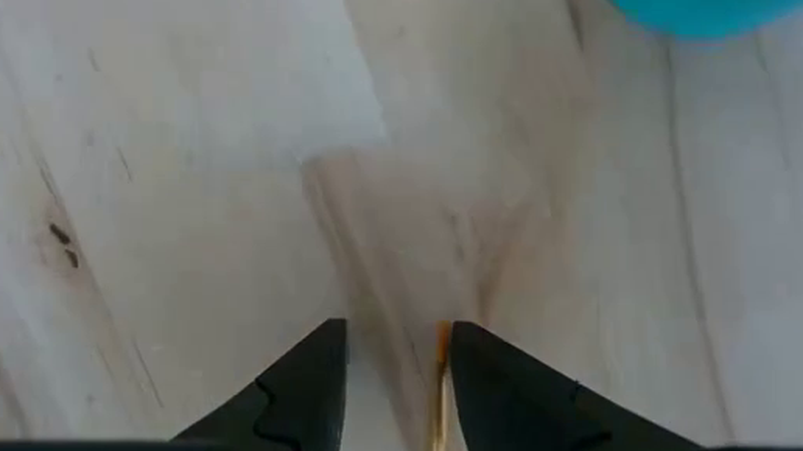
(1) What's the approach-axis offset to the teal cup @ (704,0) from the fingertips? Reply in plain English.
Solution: That'd be 0.8 cm.
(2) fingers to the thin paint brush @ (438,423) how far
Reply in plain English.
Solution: Something like 2.0 cm.
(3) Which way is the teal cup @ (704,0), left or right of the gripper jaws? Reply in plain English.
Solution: Right, as far as I can tell.
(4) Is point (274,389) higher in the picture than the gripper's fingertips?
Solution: No.
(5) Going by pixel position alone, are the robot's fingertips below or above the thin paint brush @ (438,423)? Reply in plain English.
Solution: The robot's fingertips appear above the thin paint brush @ (438,423) in the image.
